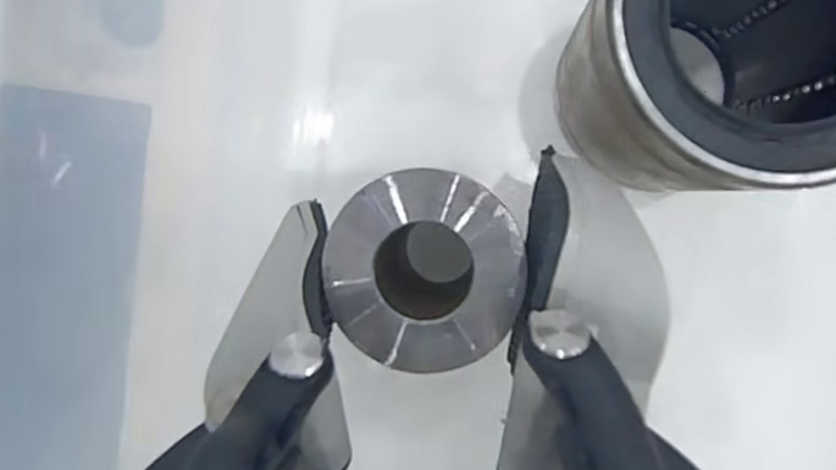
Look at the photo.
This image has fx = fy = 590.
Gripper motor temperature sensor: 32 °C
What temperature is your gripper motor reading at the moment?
It reads 32 °C.

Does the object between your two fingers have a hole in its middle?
Yes, it does.

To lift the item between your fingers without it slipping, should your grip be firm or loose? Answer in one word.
Firm

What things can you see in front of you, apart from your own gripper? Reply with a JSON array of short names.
["grey metal ring", "metal sleeve with black lining", "white surface", "blue-grey patch"]

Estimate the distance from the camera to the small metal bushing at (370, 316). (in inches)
4.1 in

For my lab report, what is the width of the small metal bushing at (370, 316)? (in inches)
1.4 in

